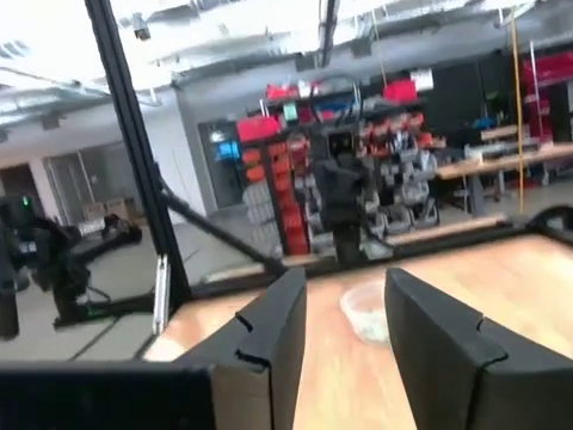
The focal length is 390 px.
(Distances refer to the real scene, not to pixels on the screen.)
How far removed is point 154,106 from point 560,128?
14.508 ft

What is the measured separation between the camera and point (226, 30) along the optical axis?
410.5 cm

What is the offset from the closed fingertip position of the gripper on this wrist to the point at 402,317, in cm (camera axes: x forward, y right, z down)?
(-2.0, 1.1, 0.4)

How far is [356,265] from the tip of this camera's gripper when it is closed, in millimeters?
677

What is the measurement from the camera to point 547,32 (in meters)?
4.385

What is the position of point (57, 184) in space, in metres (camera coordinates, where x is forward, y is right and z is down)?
(5.022, -2.889, -0.385)

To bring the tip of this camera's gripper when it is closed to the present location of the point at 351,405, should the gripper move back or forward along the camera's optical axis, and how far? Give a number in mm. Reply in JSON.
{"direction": "forward", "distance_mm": 280}

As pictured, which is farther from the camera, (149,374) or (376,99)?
(376,99)

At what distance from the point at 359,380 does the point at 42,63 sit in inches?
193.86

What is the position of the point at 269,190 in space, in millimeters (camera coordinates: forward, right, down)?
(2704, -116, -170)

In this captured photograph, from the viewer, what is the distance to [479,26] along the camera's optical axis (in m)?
4.568

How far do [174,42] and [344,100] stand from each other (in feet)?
6.369

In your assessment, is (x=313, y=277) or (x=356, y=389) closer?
(x=356, y=389)

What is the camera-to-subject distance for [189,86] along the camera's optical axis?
4.984 metres

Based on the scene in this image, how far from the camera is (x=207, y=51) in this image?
4544 millimetres

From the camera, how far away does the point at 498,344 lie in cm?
6.1

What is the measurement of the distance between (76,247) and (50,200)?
4.911 meters

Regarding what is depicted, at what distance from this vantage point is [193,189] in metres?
5.122

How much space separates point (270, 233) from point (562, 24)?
4416 millimetres

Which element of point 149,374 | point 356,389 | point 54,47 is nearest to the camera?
point 149,374

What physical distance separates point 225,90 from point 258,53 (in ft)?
2.064

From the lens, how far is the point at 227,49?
15.075ft

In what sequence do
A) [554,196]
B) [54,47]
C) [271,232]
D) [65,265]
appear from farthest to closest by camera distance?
[54,47] → [554,196] → [271,232] → [65,265]

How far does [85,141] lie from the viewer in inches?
195.65

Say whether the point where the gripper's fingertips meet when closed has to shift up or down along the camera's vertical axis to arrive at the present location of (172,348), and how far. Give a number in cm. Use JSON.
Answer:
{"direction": "down", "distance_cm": 19.2}

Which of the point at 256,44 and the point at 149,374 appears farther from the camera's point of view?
the point at 256,44

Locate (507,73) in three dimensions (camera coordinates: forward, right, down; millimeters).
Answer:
(3932, 2339, -1493)
